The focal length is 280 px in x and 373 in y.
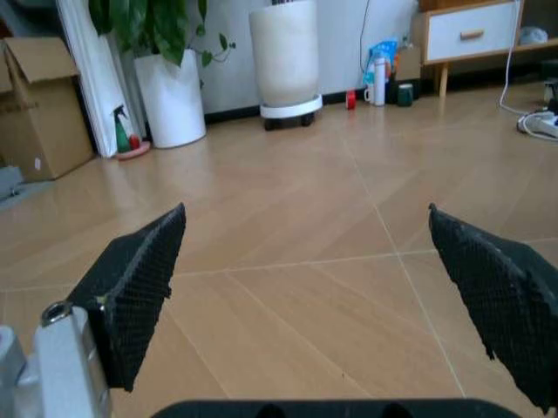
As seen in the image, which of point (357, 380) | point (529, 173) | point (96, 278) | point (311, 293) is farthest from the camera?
point (529, 173)

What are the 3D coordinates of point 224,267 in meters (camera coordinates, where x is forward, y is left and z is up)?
(0.703, 0.129, -0.106)

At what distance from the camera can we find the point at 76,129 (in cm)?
173.5

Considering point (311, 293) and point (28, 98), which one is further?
point (28, 98)

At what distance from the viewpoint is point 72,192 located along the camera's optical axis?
4.493 ft

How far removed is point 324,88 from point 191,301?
1.78 meters

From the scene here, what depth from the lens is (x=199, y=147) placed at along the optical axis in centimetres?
169.3

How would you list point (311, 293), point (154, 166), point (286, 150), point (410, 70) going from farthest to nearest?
point (410, 70) → point (154, 166) → point (286, 150) → point (311, 293)

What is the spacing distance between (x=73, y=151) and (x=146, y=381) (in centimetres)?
166.7

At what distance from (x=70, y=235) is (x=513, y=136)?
1.69 m

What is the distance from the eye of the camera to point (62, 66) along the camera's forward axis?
1600 millimetres

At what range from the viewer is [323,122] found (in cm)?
172.6

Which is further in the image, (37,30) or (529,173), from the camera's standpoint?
(37,30)

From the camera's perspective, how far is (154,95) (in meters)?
1.67

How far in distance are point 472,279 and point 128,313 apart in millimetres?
114

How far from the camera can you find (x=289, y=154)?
132.9 cm

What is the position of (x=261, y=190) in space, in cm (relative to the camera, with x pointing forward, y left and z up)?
(104.2, 5.5, 5.8)

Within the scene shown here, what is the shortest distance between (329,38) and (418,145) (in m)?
1.11

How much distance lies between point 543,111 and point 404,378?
48.17 inches

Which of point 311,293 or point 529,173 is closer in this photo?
point 311,293

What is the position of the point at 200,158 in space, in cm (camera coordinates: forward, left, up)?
(150.5, 40.6, 21.3)

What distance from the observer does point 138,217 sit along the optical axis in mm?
1016

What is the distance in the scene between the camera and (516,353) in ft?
0.28
